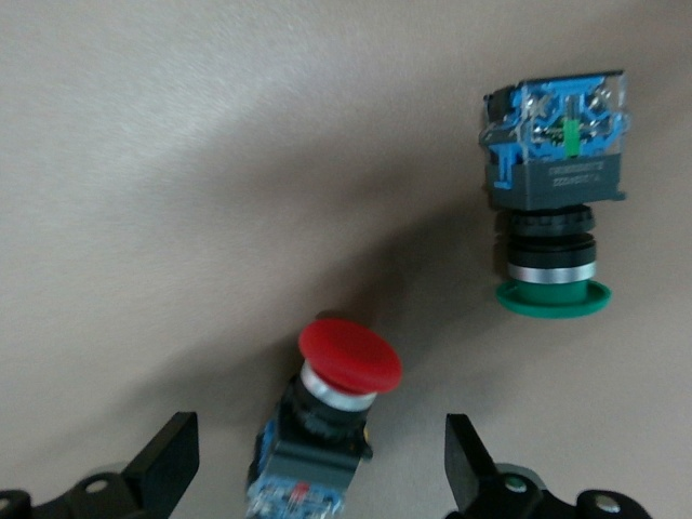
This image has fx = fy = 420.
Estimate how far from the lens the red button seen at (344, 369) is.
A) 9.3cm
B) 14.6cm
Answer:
B) 14.6cm
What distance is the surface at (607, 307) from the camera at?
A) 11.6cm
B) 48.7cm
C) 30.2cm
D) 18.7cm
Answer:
D) 18.7cm
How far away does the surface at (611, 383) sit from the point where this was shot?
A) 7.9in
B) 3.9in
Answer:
A) 7.9in
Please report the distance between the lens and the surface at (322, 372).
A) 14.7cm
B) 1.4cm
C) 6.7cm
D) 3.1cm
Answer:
A) 14.7cm
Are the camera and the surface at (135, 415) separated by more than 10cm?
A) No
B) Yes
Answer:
B) Yes
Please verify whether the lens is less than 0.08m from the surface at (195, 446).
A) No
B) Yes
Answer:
A) No
